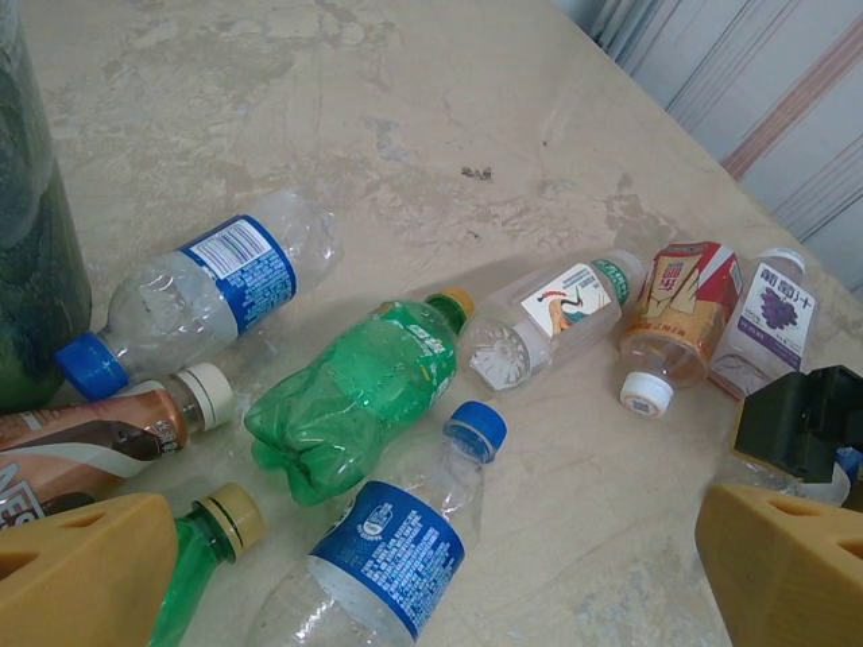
### With the brown bottle at pixel (68, 457) as the goal, is the required motion of the tan cap at pixel (235, 511) to the left or to the right in the image?
left

### Is the green bottle at pixel (325, 423) wider than what fits between fingers that open to 3 centimeters? (Y/N)
Y

### Relative to the green bottle at pixel (325, 423), is the brown bottle at pixel (68, 457) on the left or the right in the image?
left

### Is the measured width of the white-labelled bottle at pixel (196, 297) above 8 centimeters? (Y/N)
N

### Given the location of the brown bottle at pixel (68, 457), what camera-frame translation (left/right, up/down, forward/back) would bring the white-labelled bottle at pixel (196, 297) to it? (in centimetres) Count right and down and forward as positive.
(-3.0, +6.5, -4.8)

### Toward the green bottle at pixel (325, 423), does the white-labelled bottle at pixel (196, 297) need to move up or down in the image?
down

### Answer down or up: on screen, which way is the white-labelled bottle at pixel (196, 297) from the tan cap at pixel (235, 511)?
up

